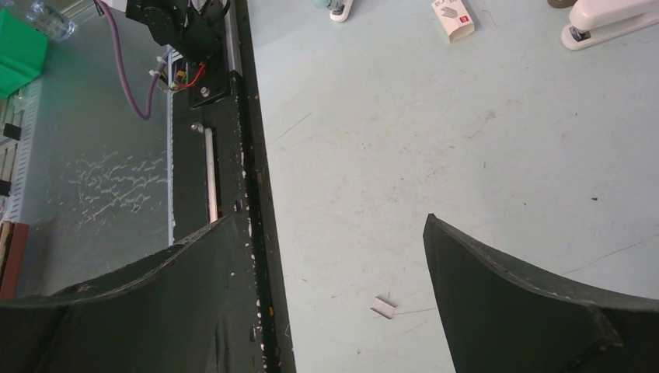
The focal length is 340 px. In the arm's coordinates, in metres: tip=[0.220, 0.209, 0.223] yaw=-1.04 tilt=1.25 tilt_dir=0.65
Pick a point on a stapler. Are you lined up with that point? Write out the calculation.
Stapler: at (602, 19)
Going straight down, the gripper lands at: (401, 269)
Offset right in the image: about 0.206 m
Offset up in the image: about 0.213 m
Image right, in the arm's axes = (cos(yaw), sin(yaw)) = (cos(-1.04), sin(-1.04)) = (0.506, -0.862)
Image up, in the arm's axes = (-sin(yaw), cos(yaw)) = (0.862, 0.506)
Move = offset right * image right + offset up * image up = 0.206 * (0.506, -0.862) + 0.213 * (0.862, 0.506) = (0.288, -0.070) m
Goal = tip + move = (0.220, 0.209) + (0.288, -0.070) = (0.508, 0.139) m
Distance to move = sqrt(0.288^2 + (-0.070)^2) = 0.296 m
Lined up (within 0.02 m)? 0.296 >= 0.02, so no
